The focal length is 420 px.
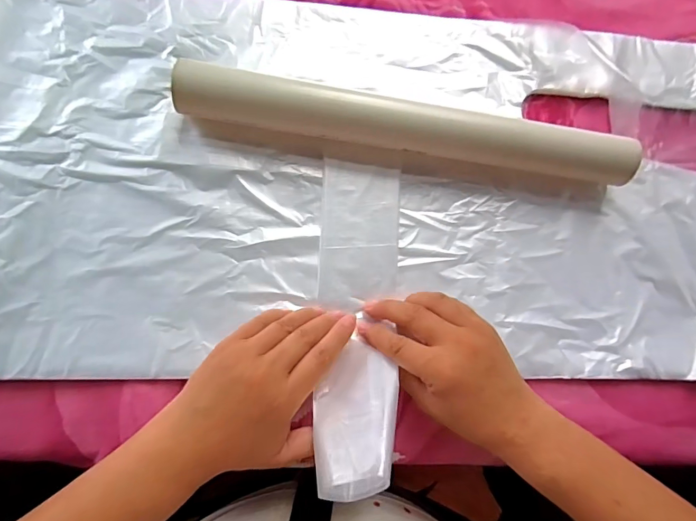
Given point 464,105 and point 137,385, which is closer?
point 137,385

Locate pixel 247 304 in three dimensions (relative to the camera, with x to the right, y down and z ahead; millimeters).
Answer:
(-77, 34, 326)

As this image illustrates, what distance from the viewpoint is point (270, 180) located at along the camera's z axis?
1.109 ft

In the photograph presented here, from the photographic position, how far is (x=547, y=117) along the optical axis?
371mm

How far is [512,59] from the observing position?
364 millimetres

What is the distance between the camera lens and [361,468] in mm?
239

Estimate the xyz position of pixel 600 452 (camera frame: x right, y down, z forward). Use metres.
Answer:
(0.166, 0.127, 0.277)

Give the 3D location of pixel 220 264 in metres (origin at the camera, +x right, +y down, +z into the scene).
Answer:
(-0.098, 0.003, 0.328)

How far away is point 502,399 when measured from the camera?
0.272 metres

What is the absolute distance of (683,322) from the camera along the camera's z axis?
0.350 m

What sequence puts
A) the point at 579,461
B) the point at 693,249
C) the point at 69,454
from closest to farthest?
1. the point at 579,461
2. the point at 69,454
3. the point at 693,249

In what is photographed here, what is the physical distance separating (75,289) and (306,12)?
286mm

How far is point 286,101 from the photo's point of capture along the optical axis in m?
0.317

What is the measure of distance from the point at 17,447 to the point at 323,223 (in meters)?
0.273

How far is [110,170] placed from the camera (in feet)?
1.073

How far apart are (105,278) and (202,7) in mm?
226

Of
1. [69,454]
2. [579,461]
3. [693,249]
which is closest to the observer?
[579,461]

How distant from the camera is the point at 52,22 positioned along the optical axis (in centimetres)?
33.3

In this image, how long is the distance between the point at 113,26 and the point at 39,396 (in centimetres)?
28.8

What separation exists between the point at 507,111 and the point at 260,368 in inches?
11.36

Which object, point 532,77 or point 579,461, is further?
point 532,77

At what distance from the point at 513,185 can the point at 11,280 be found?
1.287 ft

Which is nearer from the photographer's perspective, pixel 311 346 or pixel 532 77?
pixel 311 346
